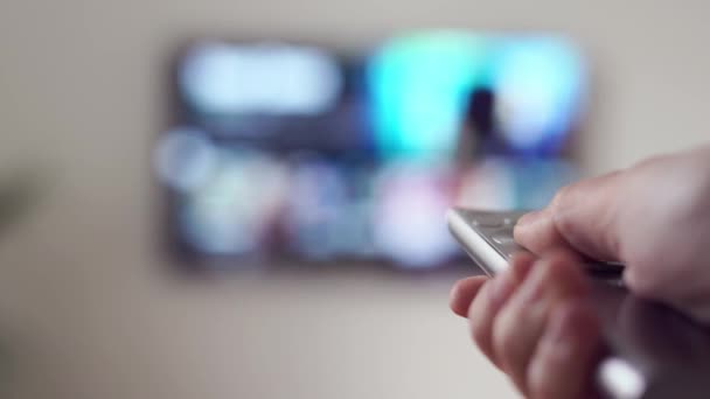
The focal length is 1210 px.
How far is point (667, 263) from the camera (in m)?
0.376
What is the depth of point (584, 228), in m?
0.406
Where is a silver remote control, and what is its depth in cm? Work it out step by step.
Location: (501, 242)
Edges: (447, 221), (620, 277)
Size in the image = √((620 − 447)² + (277 − 221)²) = 182 px
True size ≈ 6.5 cm
Depth = focal length × true size / size in the image = 1210 × 6.5 / 182 = 43.2 cm
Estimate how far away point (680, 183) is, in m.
0.376
